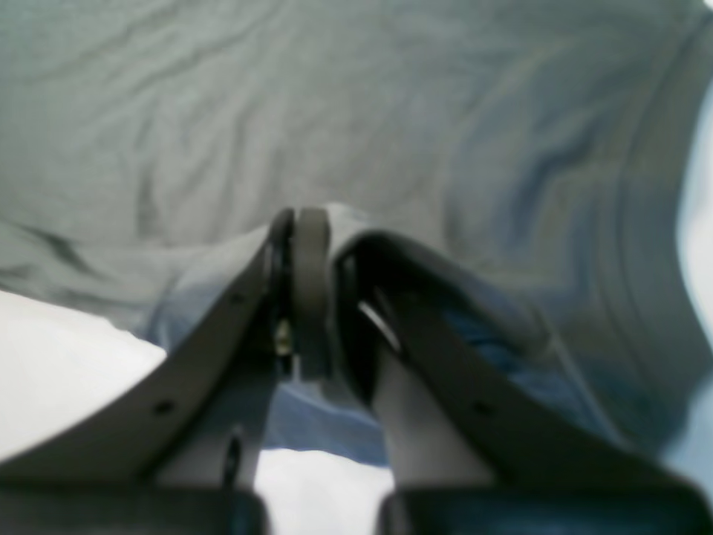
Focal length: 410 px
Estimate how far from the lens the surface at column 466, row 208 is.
19.7cm
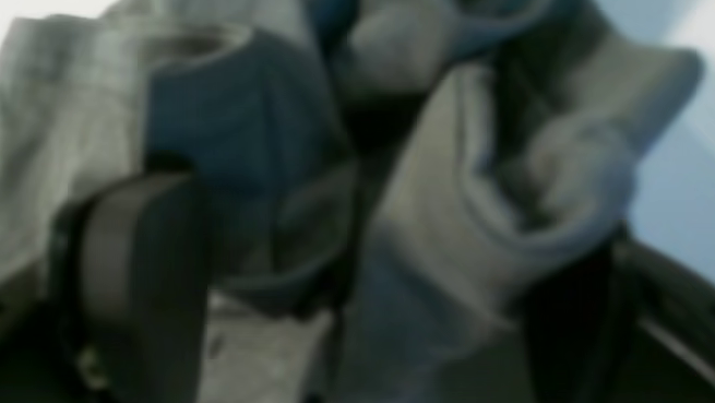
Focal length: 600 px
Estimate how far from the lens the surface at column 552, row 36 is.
10.5cm
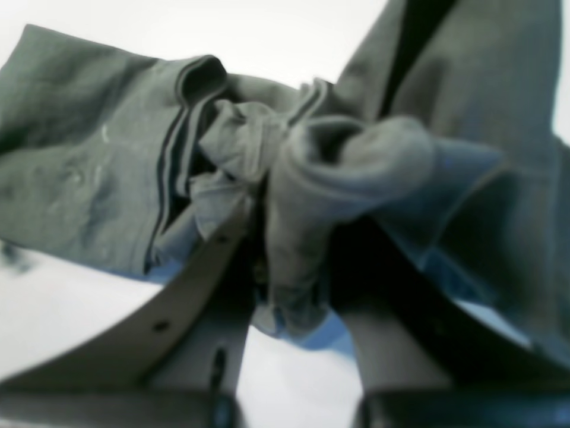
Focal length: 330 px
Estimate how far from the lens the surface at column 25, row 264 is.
23.8cm
